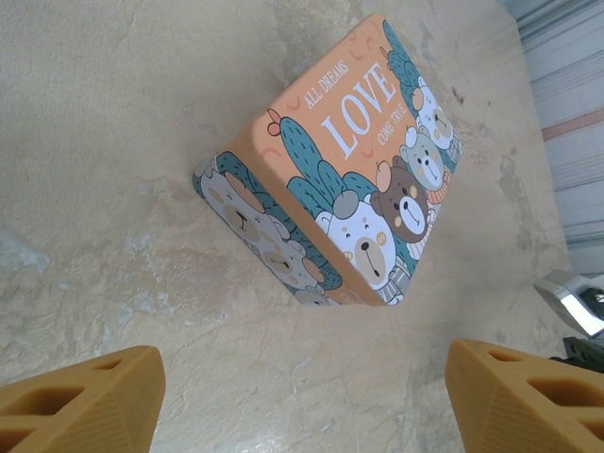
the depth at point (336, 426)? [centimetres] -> 25.4 cm
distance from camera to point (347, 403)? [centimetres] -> 26.5 cm
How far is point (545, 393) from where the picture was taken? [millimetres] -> 71 mm
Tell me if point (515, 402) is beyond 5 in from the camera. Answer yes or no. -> no
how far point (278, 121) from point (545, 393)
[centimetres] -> 14.8 cm
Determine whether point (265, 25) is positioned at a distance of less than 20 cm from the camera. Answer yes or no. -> no
